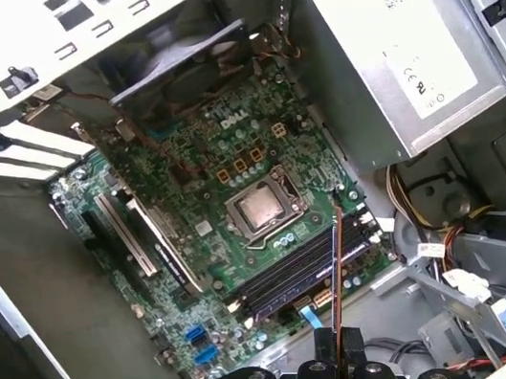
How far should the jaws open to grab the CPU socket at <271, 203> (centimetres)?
About 6.6 cm
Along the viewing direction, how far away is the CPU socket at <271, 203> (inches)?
About 14.1 in
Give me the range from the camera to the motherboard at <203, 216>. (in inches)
About 14.2 in
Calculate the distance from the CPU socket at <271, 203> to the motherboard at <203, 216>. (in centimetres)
About 6.6 cm
